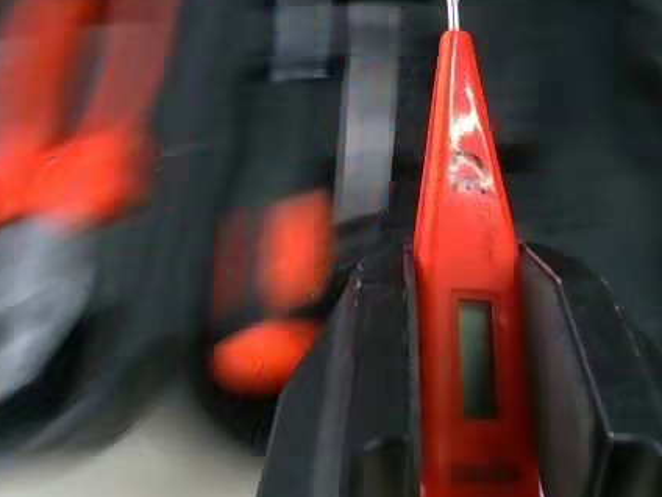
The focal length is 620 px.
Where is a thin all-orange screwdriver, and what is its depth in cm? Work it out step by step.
Location: (461, 311)
Edges: (417, 276), (519, 274)
Size in the image = √((519 - 417)² + (276 - 274)²) = 102 px
Physical size ≈ 1.5 cm
Depth = focal length × physical size / size in the image = 620 × 1.5 / 102 = 9.1 cm
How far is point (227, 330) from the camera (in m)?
0.14
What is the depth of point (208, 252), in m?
0.15
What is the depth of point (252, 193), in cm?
16.1
